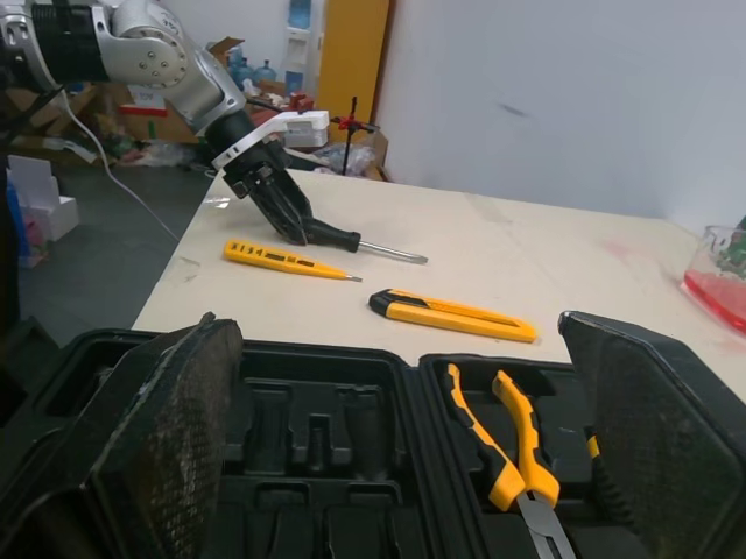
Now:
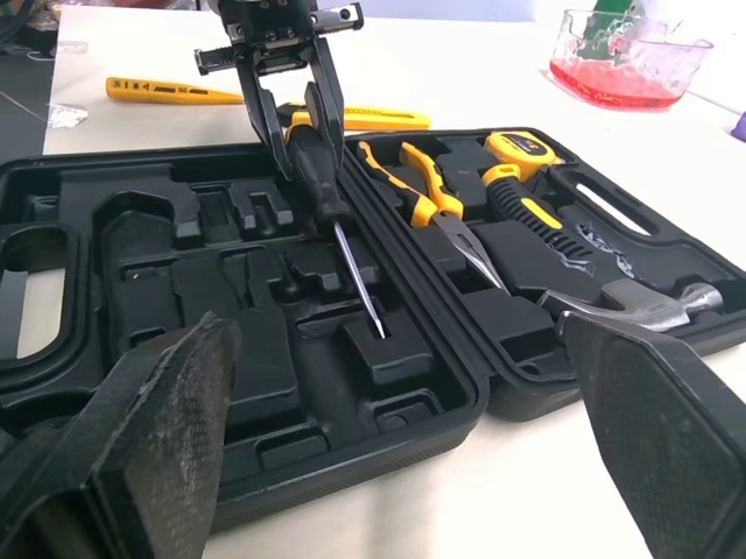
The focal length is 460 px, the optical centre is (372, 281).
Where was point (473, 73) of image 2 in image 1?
[593, 274]
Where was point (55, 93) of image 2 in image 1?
[182, 244]
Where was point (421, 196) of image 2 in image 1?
[508, 462]
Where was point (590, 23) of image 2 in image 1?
[735, 241]
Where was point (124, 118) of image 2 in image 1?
[228, 280]
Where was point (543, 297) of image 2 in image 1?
out of view
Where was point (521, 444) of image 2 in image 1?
out of view
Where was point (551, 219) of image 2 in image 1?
hidden
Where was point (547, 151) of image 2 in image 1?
hidden
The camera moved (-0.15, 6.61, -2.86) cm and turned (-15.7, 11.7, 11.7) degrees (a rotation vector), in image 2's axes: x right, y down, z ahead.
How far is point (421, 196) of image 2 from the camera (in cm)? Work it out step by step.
Match in image 1: (508, 462)
Lens distortion: small
Corrected for the turn = (508, 462) rotated by (15.7, -11.7, -11.7) degrees = (424, 305)
Shift in y = 305 - 196 = 109 px
Pixels from centre = 305 - 281 = 24 px
Depth = (focal length * move down - pixels from centre * move ahead) / shift = (460 * 6.61 - 24 * (-2.86)) / 109 = (3040.6 - (-68.64)) / 109 = 3109.24 / 109 = 28.5 cm
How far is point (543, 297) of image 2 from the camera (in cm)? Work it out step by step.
Match in image 1: out of view, so can't triangulate
Estimated depth ~ 22.4 cm
